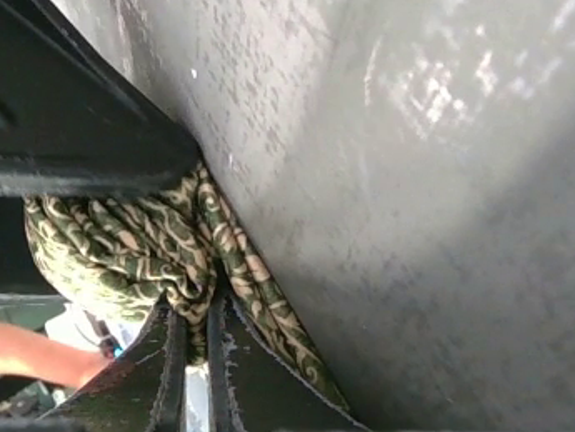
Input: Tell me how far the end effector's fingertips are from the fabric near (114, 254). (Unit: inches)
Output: 1.1 in
